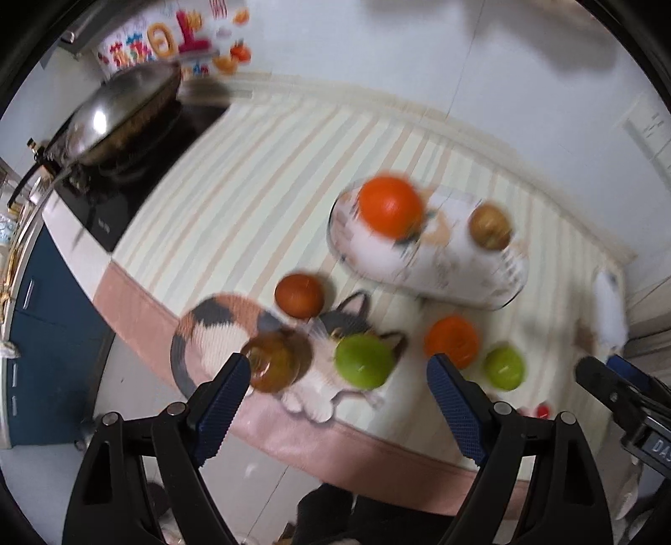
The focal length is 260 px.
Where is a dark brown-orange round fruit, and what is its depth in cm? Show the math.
Location: (299, 294)
Edge pixels: (274, 296), (323, 296)
Size in pixels = 323 − 274 = 49 px
Real size ≈ 5.1 cm
Depth = focal length × real size ÷ size in pixels = 260 × 5.1 ÷ 49 = 27.1 cm
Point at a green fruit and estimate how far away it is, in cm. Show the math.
Location: (364, 360)
Edge pixels: (338, 343), (388, 376)
Size in pixels = √((388 − 338)² + (376 − 343)²) = 60 px
Real size ≈ 5.9 cm
Depth = focal length × real size ÷ size in pixels = 260 × 5.9 ÷ 60 = 25.6 cm
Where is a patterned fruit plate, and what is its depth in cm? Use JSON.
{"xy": [441, 263], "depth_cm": 30.7}
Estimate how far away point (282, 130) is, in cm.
39.7
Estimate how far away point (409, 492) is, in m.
0.23
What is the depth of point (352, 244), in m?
0.31
